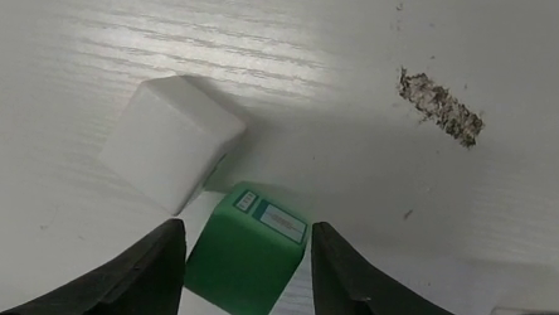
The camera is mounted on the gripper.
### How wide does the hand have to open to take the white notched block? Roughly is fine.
3 centimeters

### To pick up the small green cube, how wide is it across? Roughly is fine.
3 centimeters

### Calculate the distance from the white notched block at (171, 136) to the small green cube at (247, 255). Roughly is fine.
4 centimeters

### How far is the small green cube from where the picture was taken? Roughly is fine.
14 centimeters

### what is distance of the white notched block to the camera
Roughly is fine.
14 centimeters

